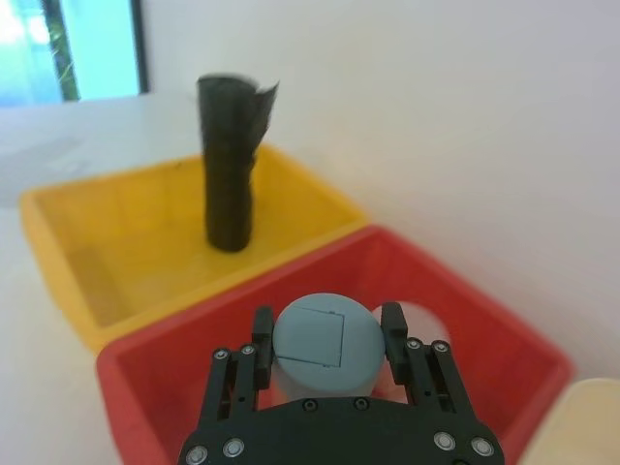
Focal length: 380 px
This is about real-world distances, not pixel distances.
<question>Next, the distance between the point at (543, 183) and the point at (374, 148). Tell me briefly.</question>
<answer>I'd say 15.6 cm.</answer>
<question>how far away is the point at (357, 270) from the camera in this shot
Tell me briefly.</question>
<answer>30.0 cm, roughly.</answer>
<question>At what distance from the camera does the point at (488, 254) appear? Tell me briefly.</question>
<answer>I'd say 30.9 cm.</answer>
